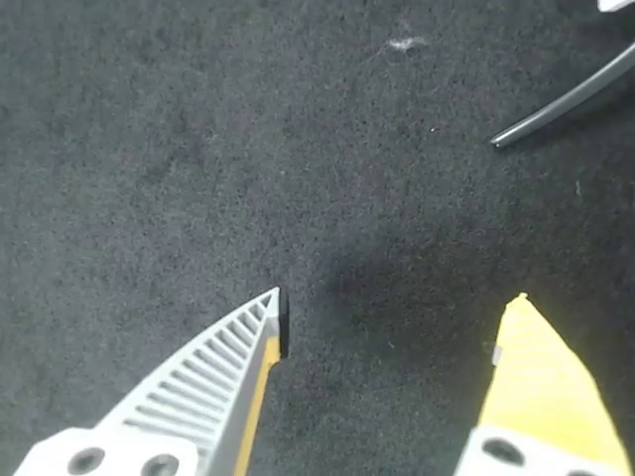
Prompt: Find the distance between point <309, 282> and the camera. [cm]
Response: 14.4 centimeters

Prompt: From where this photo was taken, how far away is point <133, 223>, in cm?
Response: 14.9 centimeters

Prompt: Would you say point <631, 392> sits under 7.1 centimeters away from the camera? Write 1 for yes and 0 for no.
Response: 0

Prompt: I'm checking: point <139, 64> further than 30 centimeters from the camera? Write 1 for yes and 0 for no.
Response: 0

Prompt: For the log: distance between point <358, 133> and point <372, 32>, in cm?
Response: 3.0 centimeters

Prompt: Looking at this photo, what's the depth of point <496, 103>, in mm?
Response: 134 millimeters

